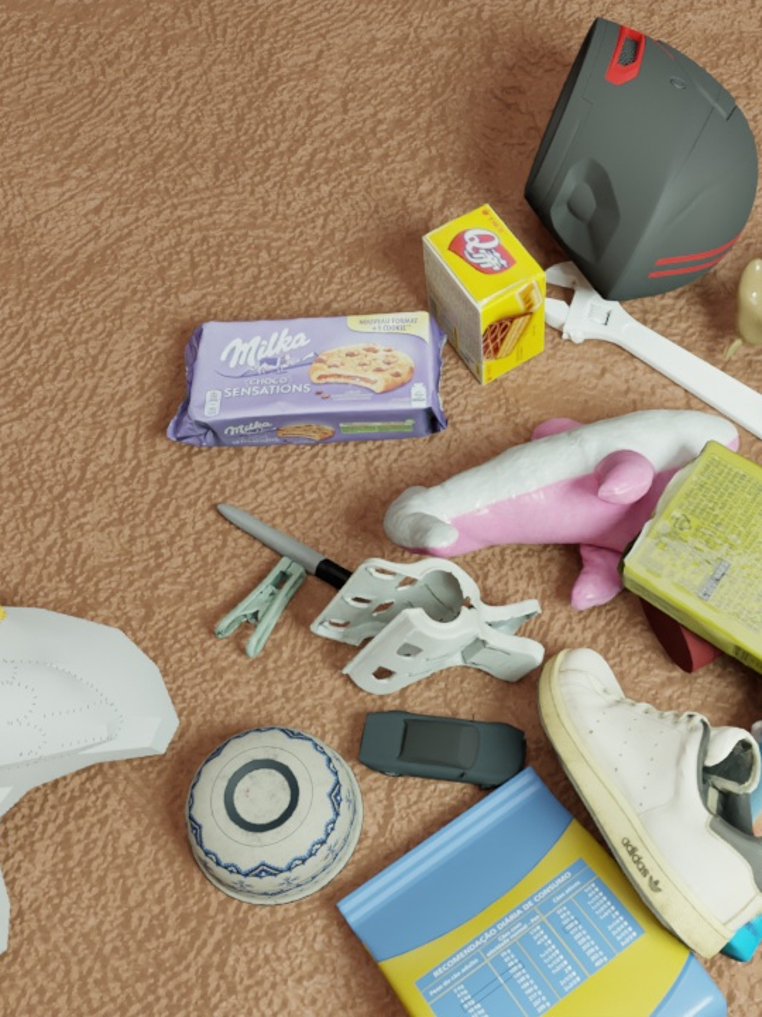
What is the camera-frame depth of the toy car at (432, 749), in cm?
87.6
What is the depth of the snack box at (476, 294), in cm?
99.8
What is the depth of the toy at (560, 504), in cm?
92.6
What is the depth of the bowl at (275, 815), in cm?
84.1
